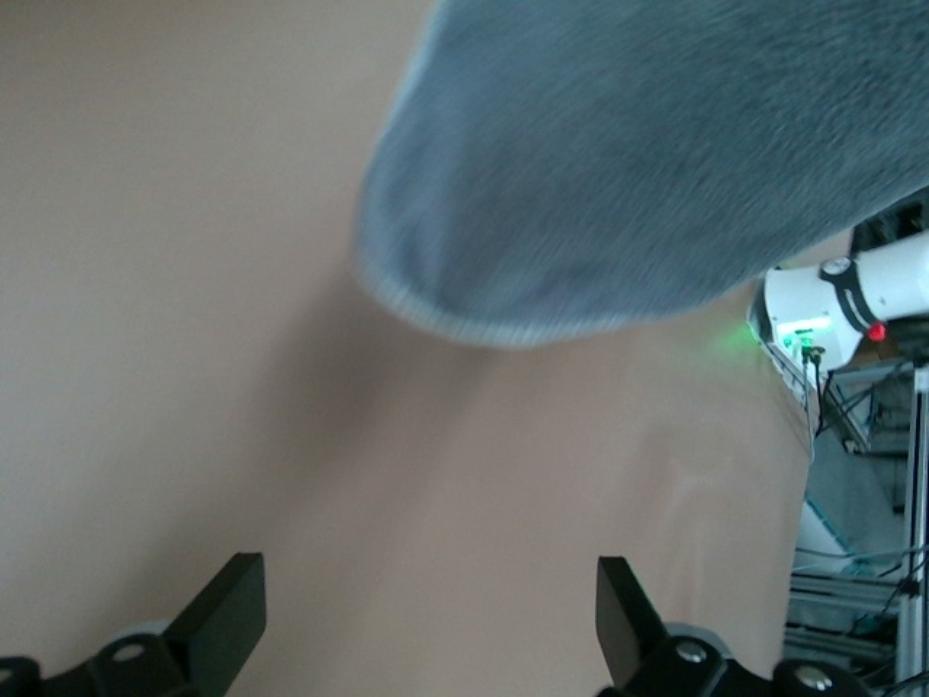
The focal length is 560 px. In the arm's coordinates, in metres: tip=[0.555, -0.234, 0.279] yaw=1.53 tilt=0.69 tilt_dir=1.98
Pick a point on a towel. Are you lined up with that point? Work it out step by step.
Towel: pixel (591, 166)
Where the gripper would land if lowered straight down: (211, 510)
Gap right in the picture ≈ 0.084 m
Gap up in the picture ≈ 0.155 m
Picture right, in the arm's axes = (cos(yaw), sin(yaw)) = (cos(1.53), sin(1.53)) = (0.041, 0.999)
Picture up, in the arm's axes = (-sin(yaw), cos(yaw)) = (-0.999, 0.041)
Move = gap right × picture right + gap up × picture up = 0.084 × (0.041, 0.999) + 0.155 × (-0.999, 0.041) = (-0.151, 0.090) m
New position = tip + move = (0.555, -0.234) + (-0.151, 0.090) = (0.404, -0.144) m
Distance to move = √((-0.151)² + 0.090²) = 0.176 m
Lined up (within 0.02 m)? 0.176 ≥ 0.02, so no
